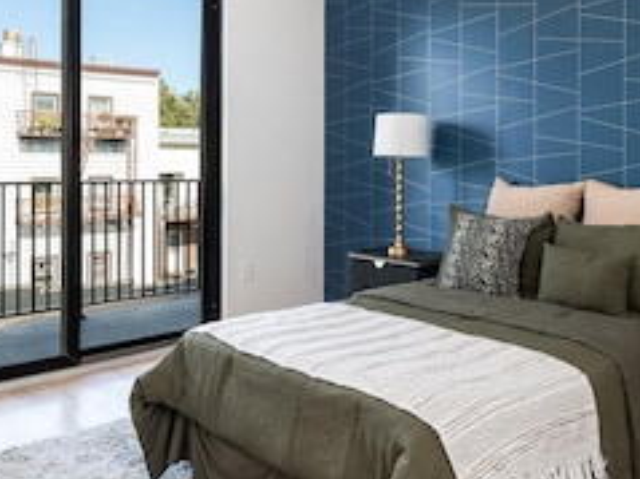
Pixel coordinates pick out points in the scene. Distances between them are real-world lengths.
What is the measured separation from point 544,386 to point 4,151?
169 inches

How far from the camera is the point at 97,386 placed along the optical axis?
13.5 ft

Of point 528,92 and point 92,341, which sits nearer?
point 528,92

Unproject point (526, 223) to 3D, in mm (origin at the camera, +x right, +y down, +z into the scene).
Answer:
(918, -78, 3273)

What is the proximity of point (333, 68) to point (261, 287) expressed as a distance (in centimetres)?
156

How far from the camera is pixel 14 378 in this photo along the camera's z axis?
4.19m

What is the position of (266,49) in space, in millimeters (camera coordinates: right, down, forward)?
(-332, -1261, 4941)

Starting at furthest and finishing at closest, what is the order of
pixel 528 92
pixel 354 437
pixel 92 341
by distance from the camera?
pixel 92 341
pixel 528 92
pixel 354 437

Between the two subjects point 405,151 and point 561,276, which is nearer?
point 561,276

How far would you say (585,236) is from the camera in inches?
121

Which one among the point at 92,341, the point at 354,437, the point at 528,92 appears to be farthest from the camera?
the point at 92,341

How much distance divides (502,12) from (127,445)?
280cm

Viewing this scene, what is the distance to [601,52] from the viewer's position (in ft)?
11.6

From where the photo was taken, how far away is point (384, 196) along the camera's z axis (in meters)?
4.86

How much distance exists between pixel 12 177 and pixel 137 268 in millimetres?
1201

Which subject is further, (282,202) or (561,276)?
(282,202)

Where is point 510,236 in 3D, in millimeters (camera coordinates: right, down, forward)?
(839, -20, 3252)

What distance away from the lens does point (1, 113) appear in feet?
17.1

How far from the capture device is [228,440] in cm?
254

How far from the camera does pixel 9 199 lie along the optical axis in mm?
5519

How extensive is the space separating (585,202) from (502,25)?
118 cm

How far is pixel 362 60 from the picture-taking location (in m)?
4.91

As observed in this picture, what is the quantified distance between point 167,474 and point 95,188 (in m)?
3.21
